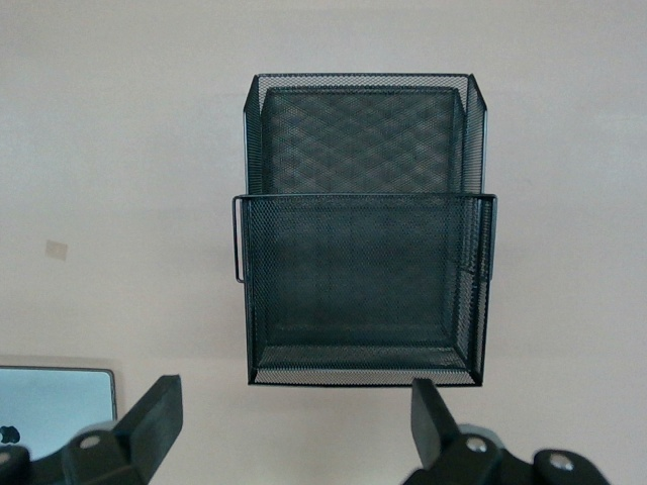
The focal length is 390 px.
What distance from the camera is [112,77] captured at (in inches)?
20.04

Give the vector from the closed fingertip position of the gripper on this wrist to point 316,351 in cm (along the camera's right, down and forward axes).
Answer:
(0.0, 7.0, 30.9)

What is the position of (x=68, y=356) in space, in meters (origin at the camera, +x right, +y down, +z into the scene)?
(-0.381, 0.166, 0.572)

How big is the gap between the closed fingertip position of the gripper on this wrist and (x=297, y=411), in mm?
457

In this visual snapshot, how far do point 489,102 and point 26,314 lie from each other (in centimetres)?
71.2

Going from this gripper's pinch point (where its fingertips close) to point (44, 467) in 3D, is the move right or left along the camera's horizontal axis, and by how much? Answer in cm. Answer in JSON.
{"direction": "left", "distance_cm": 6.3}

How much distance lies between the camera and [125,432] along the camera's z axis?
113mm

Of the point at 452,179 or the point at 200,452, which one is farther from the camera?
the point at 200,452

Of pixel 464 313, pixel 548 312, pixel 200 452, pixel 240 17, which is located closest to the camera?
pixel 464 313

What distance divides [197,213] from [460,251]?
1.142 feet

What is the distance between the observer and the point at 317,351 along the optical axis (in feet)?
1.552

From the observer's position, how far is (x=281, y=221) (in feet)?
1.749

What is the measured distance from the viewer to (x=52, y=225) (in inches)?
21.31

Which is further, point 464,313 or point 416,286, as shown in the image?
point 416,286

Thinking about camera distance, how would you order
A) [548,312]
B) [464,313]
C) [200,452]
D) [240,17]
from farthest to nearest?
[200,452] → [548,312] → [240,17] → [464,313]

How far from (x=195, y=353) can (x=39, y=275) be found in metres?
0.247

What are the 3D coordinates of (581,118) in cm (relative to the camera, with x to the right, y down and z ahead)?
(33.6, -16.5, 50.9)

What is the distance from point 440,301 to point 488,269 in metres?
0.161

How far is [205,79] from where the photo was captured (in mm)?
508

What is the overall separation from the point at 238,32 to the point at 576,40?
43.3 centimetres

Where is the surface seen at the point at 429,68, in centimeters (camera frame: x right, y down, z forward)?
(13.3, -22.8, 50.3)

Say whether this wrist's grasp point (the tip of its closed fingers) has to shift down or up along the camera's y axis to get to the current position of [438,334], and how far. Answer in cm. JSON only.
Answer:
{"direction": "down", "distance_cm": 6.6}

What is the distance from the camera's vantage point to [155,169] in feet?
1.728

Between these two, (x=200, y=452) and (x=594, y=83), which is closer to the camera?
(x=594, y=83)

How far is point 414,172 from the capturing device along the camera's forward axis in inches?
20.52

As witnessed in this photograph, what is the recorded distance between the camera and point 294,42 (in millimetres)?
500

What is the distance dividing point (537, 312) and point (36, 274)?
0.714 meters
